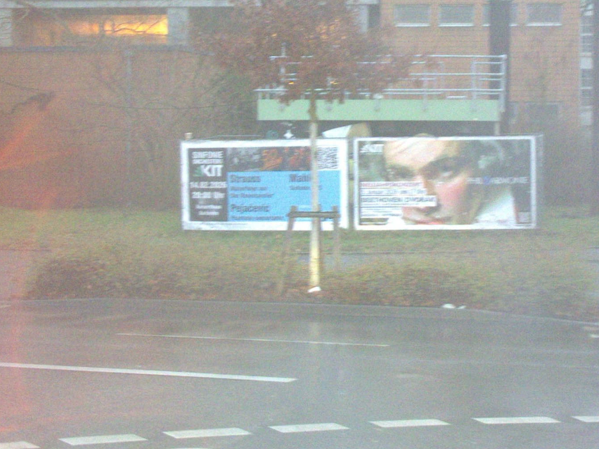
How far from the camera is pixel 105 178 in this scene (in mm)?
44529

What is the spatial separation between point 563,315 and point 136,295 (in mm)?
5631

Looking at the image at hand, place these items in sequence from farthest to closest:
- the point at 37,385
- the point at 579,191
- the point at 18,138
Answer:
the point at 18,138, the point at 579,191, the point at 37,385

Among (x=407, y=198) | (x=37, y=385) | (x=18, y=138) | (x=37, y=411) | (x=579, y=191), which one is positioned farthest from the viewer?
(x=18, y=138)

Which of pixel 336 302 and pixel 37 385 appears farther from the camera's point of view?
pixel 336 302

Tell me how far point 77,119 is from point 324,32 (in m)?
26.7

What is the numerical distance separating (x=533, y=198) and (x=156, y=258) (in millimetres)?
10778

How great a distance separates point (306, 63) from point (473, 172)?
10.2 metres

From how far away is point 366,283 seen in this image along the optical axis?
62.3ft

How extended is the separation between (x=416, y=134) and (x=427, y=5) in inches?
1101

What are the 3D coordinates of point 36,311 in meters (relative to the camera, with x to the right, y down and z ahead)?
(-3.53, 1.16, 20.42)

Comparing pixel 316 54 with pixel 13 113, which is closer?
pixel 316 54

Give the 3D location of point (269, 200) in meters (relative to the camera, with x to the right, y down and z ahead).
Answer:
(-0.58, -0.45, 29.32)

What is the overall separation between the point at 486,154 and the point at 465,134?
1049 millimetres

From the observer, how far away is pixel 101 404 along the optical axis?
11.0 meters

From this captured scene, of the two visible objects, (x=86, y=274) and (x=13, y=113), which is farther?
(x=13, y=113)

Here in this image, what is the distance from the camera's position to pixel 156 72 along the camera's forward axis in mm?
44435

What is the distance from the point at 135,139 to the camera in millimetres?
44615

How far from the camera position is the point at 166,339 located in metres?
19.9

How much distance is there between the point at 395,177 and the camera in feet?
94.0

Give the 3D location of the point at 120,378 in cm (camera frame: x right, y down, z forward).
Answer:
(-146, 125, 1243)

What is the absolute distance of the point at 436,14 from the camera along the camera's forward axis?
56805 mm

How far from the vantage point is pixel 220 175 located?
29667mm
